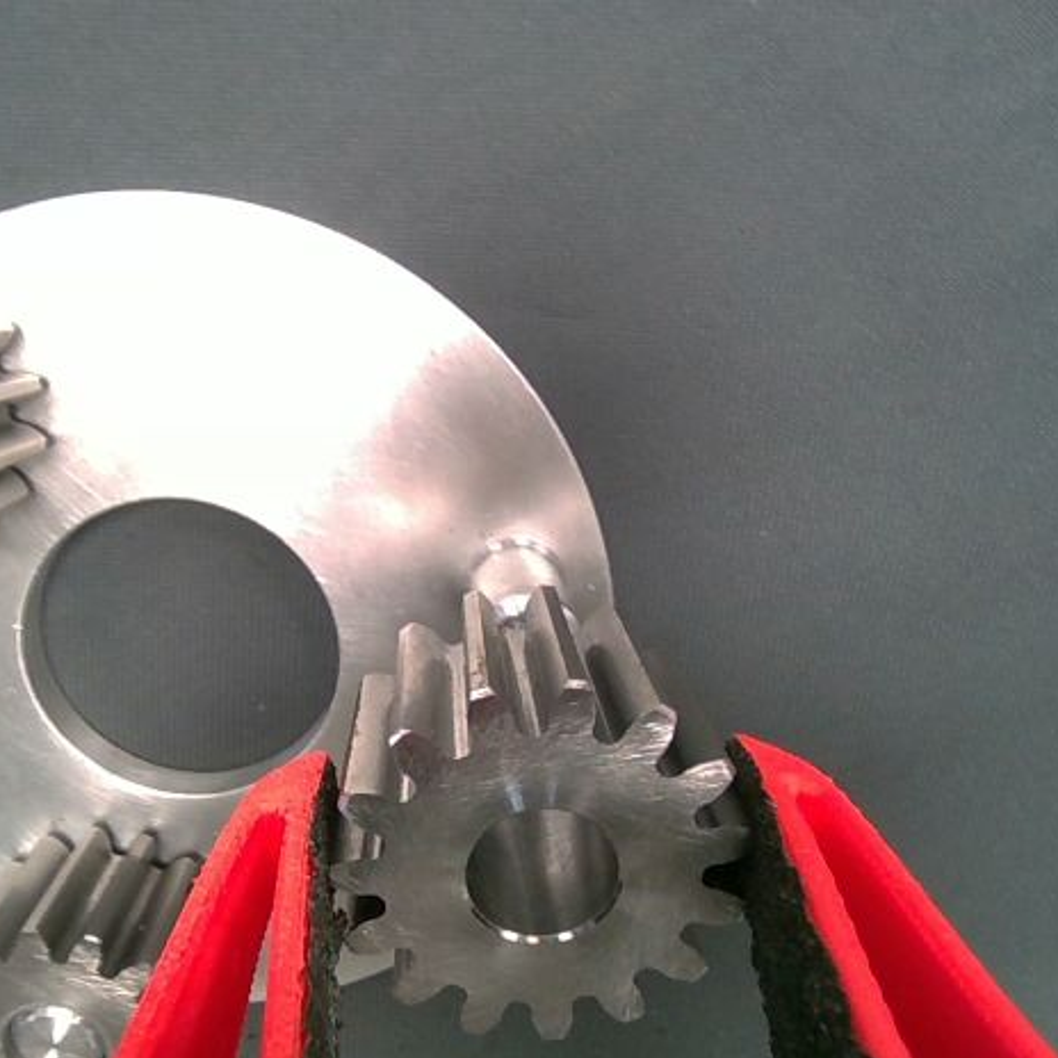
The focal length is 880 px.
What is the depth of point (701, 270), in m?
0.129
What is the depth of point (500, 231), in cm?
12.7
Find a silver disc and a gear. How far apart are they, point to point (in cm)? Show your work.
Silver disc: pixel (245, 363), depth ≈ 12.6 cm
Gear: pixel (532, 853), depth ≈ 9.3 cm
Gap across the image ≈ 7.1 cm
Depth gap = 12.6 - 9.3 = 3.3 cm
Distance = √(gap across the image² + depth gap²) = √(7.1² + 3.3²) = 7.8 cm
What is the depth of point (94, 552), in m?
0.140
